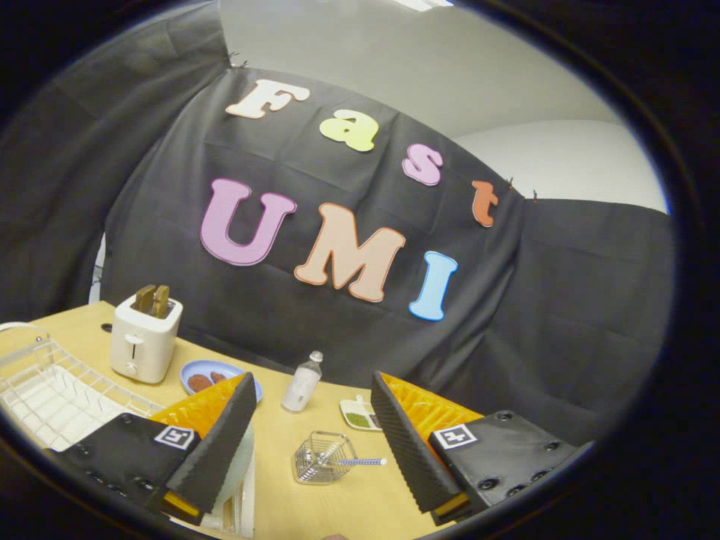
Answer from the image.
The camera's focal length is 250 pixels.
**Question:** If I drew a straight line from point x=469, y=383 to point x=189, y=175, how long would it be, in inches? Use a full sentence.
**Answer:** Measured point to point, point x=469, y=383 and point x=189, y=175 are 61.9 inches apart.

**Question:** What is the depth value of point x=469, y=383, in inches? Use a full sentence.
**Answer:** Point x=469, y=383 lies at roughly 38.5 inches from the camera.

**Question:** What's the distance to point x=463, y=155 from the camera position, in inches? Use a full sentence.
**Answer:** The z-distance from the camera to point x=463, y=155 is 46.3 inches.

